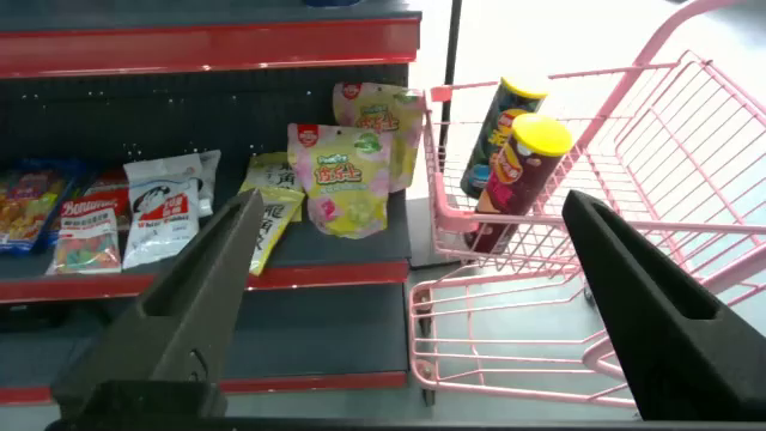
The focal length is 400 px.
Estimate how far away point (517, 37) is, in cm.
238.9
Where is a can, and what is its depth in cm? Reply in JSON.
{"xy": [522, 91], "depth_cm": 50.3}
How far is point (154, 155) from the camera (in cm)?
84.9
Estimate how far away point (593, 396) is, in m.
0.885
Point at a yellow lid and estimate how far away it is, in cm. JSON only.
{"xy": [541, 133], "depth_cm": 43.5}
